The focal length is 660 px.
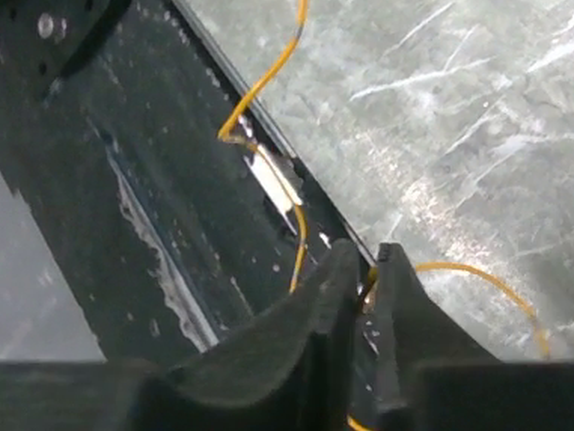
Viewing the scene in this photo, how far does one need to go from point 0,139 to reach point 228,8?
0.149 meters

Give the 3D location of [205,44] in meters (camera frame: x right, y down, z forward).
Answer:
(-0.033, -0.072, 0.279)

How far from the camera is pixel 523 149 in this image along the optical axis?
196mm

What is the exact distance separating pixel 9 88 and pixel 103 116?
70mm

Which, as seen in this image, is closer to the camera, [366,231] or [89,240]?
[366,231]

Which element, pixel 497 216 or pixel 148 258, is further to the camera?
pixel 148 258

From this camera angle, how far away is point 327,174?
0.240 metres

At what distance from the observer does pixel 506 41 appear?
20.0 centimetres

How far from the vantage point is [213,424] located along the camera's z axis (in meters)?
0.042

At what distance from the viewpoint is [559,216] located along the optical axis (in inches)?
7.42

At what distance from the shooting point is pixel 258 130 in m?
0.260

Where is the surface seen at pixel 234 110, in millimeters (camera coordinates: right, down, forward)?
(-20, -42, 266)

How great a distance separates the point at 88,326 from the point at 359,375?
0.250 metres

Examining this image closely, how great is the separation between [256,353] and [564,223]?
135 mm

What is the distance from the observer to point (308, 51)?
0.247 meters

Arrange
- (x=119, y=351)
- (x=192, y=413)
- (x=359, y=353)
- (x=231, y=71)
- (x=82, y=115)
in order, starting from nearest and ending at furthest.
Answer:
(x=192, y=413) → (x=359, y=353) → (x=231, y=71) → (x=119, y=351) → (x=82, y=115)

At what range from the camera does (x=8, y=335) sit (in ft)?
1.122

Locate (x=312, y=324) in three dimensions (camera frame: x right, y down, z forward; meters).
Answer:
(0.004, 0.016, 0.095)

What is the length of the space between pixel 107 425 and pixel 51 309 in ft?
1.007

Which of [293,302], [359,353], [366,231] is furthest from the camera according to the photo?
[366,231]

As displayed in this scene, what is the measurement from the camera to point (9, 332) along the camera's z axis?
34.2 centimetres

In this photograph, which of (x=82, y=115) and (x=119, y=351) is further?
(x=82, y=115)
